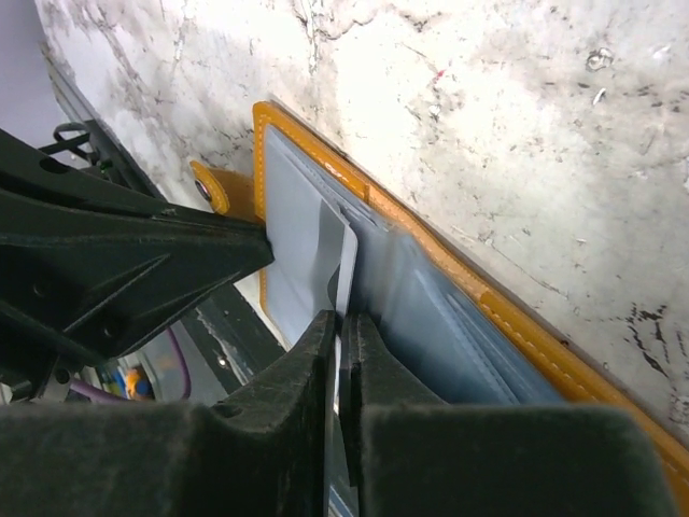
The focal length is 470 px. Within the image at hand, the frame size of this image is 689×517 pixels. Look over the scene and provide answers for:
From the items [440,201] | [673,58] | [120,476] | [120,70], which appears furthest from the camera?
[120,70]

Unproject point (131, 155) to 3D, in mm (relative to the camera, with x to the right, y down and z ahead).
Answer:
(-160, -78, 358)

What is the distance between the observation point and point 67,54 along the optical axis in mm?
441

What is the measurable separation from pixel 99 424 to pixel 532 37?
8.2cm

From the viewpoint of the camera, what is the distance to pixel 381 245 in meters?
0.122

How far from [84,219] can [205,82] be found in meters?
0.078

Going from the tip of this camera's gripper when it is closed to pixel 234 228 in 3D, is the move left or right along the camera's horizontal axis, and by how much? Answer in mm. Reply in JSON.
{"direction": "left", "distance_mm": 40}

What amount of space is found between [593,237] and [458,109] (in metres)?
0.037

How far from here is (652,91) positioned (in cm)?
6.5

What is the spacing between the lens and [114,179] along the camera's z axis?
376 millimetres

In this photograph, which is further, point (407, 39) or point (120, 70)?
point (120, 70)

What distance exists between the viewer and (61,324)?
16.9cm

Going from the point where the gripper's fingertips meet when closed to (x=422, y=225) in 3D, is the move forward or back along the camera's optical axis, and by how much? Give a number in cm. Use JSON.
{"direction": "back", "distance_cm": 3.6}

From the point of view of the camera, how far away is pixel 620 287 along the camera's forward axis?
0.078m

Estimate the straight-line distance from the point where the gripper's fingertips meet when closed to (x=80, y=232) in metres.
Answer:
0.090

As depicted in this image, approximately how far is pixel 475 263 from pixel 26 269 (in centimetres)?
14.9

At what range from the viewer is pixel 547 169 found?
3.25 inches

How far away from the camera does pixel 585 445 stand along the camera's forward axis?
31mm

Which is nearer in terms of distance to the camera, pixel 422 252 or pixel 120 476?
pixel 120 476

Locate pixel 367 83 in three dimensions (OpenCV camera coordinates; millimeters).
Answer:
(6, -43, 115)

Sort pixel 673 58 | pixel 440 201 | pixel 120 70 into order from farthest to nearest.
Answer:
pixel 120 70 > pixel 440 201 > pixel 673 58

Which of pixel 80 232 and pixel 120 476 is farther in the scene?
pixel 80 232

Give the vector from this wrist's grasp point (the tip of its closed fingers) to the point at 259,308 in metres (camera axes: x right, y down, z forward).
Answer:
(-0.042, 0.006, 0.089)

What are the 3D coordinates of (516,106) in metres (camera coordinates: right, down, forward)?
(0.031, -0.028, 0.084)

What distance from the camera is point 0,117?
0.566 meters
